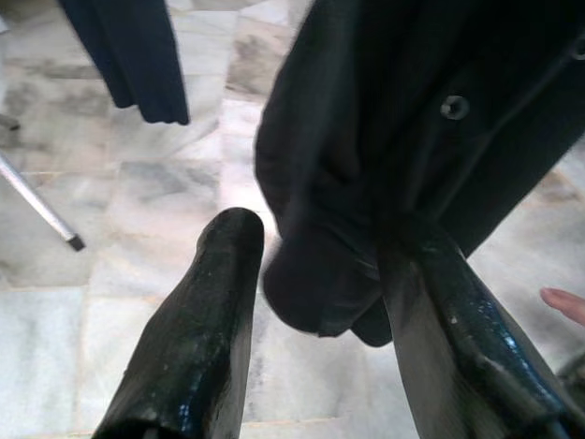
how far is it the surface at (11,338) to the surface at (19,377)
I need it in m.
0.083 meters
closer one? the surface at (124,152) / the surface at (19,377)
The surface at (19,377)
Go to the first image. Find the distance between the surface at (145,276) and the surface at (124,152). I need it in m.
0.351 meters
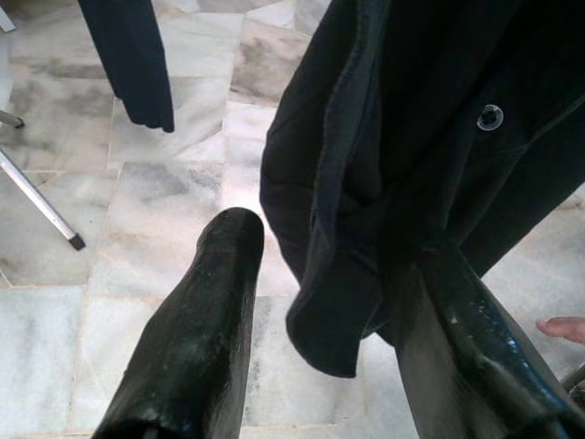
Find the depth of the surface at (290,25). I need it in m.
1.196 meters
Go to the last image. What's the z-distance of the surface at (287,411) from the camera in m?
0.687 meters
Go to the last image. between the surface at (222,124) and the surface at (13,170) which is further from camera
The surface at (222,124)
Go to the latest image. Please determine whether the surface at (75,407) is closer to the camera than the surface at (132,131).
Yes
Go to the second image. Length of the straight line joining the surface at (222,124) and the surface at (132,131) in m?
0.240 meters
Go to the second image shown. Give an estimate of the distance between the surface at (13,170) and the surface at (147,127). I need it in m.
0.345 meters
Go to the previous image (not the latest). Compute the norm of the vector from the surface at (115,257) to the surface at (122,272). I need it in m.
0.041 meters
